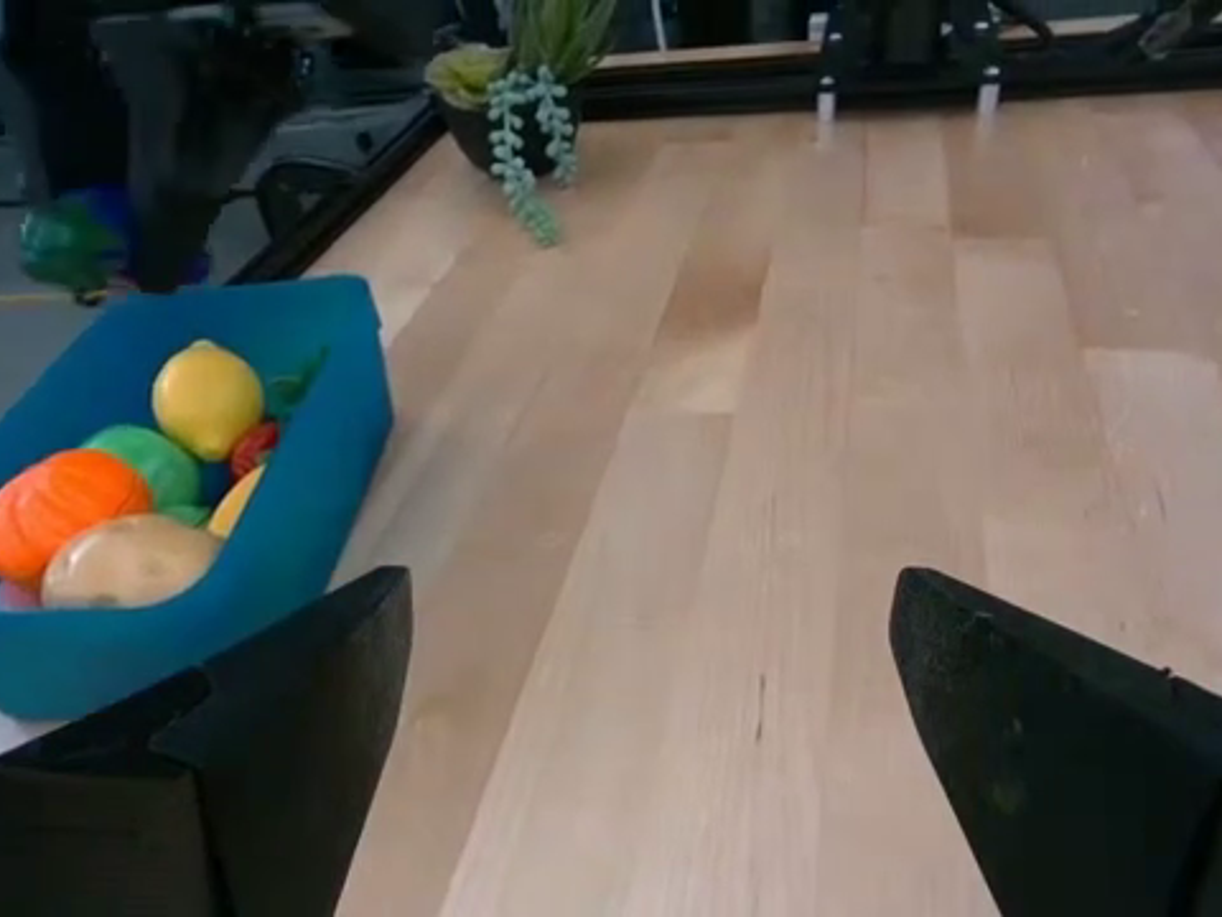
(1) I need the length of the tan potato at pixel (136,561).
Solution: 1.9 in.
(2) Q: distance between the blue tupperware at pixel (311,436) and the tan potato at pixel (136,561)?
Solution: 2.9 in.
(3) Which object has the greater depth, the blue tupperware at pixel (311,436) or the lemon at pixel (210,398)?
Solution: The lemon.
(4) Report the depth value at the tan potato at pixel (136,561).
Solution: 9.5 in.
